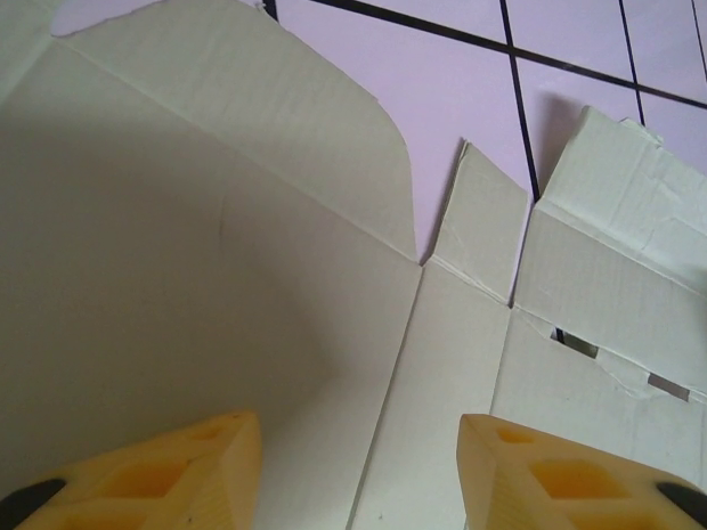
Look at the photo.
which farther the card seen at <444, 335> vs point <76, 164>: The card seen at <444, 335>.
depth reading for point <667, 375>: 8 in.
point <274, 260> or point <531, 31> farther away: Point <531, 31>.
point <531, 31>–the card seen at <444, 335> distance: 5 in.
